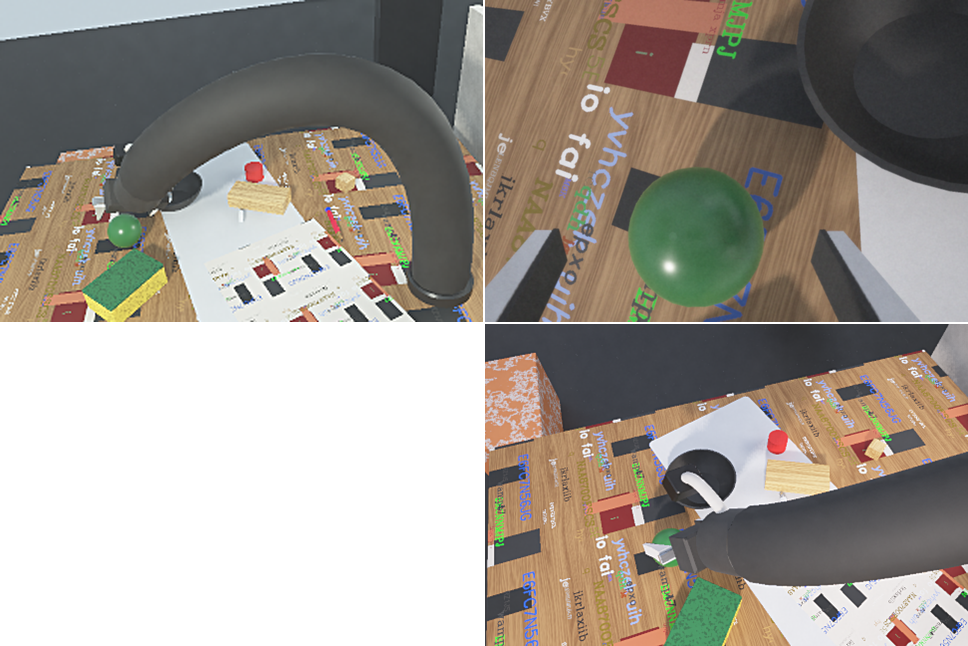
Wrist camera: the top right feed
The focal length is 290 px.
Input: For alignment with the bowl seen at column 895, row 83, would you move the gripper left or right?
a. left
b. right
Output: b
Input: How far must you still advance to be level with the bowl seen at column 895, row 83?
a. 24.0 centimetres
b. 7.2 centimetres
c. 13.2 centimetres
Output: b
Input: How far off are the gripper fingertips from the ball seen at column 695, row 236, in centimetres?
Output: 0.8 centimetres
